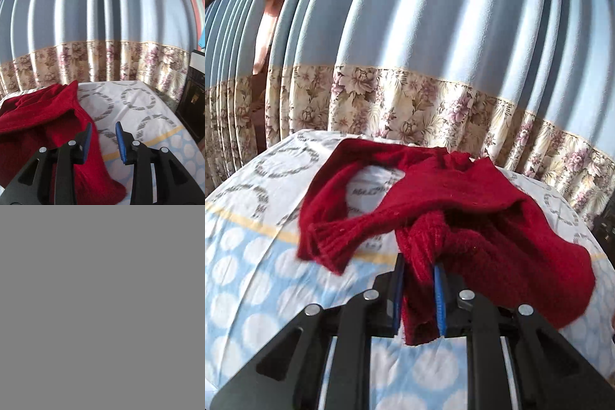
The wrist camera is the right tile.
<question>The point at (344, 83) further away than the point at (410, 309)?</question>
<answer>yes</answer>
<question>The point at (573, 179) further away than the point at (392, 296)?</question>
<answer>yes</answer>
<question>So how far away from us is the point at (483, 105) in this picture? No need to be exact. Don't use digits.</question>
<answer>seventy-two centimetres</answer>
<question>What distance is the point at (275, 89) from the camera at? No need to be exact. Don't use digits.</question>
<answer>sixty centimetres</answer>
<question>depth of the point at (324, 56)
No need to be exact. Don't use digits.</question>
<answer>fifty-six centimetres</answer>
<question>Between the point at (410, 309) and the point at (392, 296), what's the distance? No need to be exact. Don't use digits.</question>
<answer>three centimetres</answer>
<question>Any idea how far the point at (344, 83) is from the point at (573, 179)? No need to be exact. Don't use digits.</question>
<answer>one hundred four centimetres</answer>
